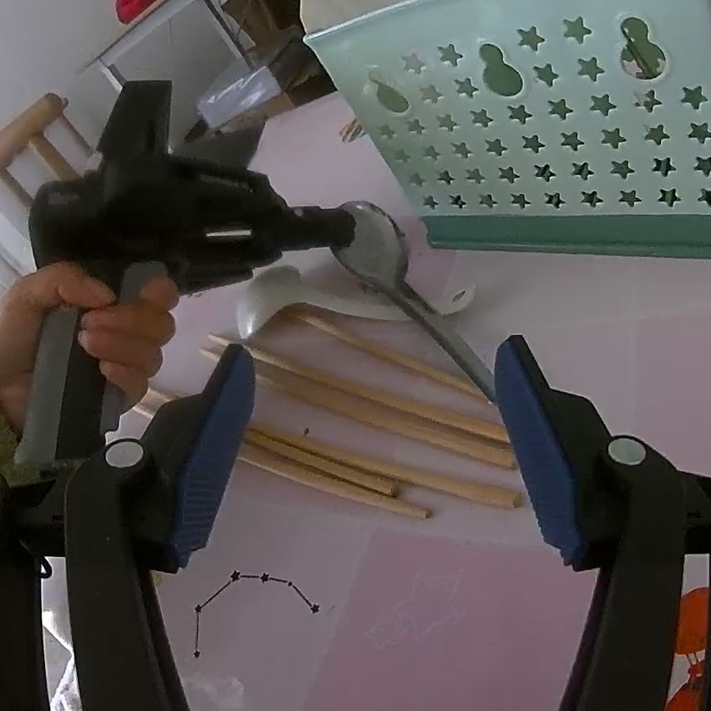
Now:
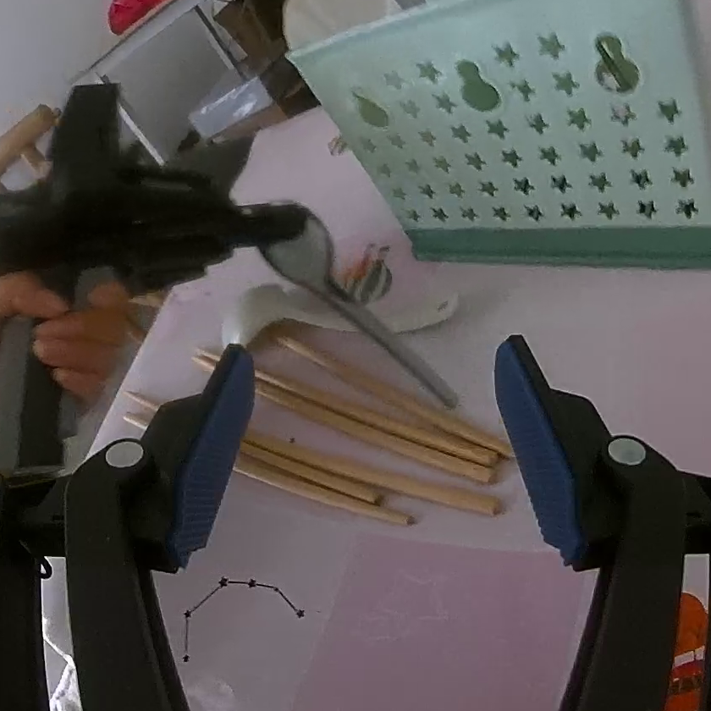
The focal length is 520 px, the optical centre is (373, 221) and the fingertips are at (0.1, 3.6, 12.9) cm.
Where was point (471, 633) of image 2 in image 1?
[488, 630]
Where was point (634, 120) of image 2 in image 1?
[658, 106]
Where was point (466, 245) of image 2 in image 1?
[484, 232]
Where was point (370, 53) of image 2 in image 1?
[389, 36]
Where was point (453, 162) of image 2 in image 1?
[472, 148]
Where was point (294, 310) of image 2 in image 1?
[311, 294]
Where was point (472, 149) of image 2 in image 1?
[493, 134]
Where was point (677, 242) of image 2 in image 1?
[698, 231]
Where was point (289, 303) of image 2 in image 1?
[306, 288]
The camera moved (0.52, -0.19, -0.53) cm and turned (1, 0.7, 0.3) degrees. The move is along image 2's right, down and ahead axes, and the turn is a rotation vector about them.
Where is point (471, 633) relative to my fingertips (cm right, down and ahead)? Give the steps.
Match in image 1: (488, 630)
Lens distortion: too large to triangulate
Depth by eye ~ 14.3 cm
Right of the camera ~ 3.6 cm
Down from the camera ~ 15.1 cm
Offset = (right, down, depth) - fingertips = (3.6, 15.1, 14.3) - (0.1, 3.6, 12.9) = (3.5, 11.5, 1.4) cm
Between the fingers? no
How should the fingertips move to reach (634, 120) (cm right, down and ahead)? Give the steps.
Match in image 1: (658, 106)
Lens distortion: too large to triangulate
Depth by eye ~ 18.5 cm
Right of the camera ~ 10.4 cm
Down from the camera ~ -4.0 cm
Offset = (right, down, depth) - fingertips = (10.4, -4.0, 18.5) - (0.1, 3.6, 12.9) = (10.3, -7.6, 5.6) cm
Between the fingers? no
